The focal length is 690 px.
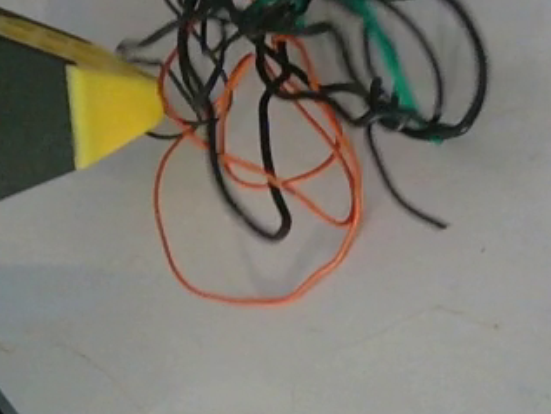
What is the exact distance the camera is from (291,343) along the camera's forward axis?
0.726 feet

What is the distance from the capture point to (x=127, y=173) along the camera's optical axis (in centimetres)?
31.9

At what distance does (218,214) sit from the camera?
10.28 inches

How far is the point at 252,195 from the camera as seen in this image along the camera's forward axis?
0.25 m

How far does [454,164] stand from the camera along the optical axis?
182 mm

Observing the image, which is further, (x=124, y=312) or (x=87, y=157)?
(x=124, y=312)

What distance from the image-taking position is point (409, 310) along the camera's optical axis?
0.19 m

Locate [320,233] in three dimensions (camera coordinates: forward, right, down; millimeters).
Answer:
(218, 15, 9)

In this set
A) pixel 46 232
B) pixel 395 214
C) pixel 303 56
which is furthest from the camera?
pixel 46 232

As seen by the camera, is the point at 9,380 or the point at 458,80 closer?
the point at 458,80

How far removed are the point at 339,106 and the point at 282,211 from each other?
41 millimetres

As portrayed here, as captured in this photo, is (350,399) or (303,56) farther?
(303,56)

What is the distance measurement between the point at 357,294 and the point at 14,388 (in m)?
0.25

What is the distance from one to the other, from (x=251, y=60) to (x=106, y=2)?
0.459 ft

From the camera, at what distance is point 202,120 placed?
268mm

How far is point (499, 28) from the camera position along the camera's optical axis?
0.579 feet

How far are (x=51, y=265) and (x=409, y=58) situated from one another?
0.24 metres

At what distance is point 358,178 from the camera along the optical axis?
20.8 centimetres

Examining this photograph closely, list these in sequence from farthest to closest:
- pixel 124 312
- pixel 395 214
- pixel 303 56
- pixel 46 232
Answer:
pixel 46 232 → pixel 124 312 → pixel 303 56 → pixel 395 214

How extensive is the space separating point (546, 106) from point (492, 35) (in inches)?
1.08

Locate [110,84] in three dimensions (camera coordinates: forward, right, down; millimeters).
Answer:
(233, -54, -41)

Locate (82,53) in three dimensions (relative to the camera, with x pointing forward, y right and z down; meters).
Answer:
(0.242, -0.066, -0.053)
